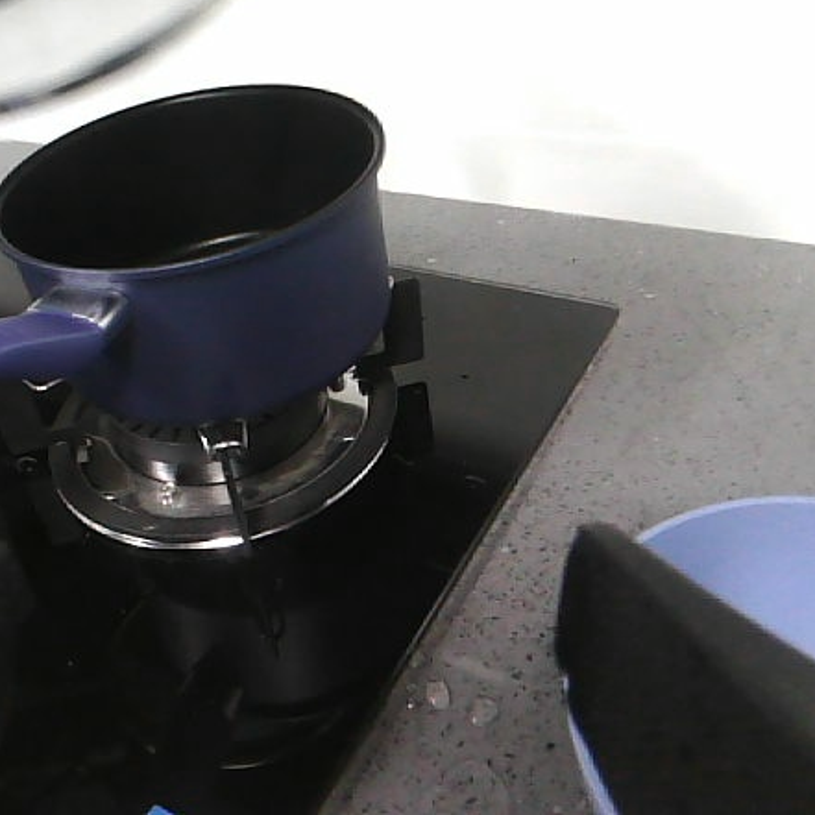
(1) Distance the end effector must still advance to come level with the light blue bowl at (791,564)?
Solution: 5.9 in.
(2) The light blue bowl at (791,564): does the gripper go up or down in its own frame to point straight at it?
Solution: Down.
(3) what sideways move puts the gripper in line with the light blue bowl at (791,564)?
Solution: 6.4 in right.
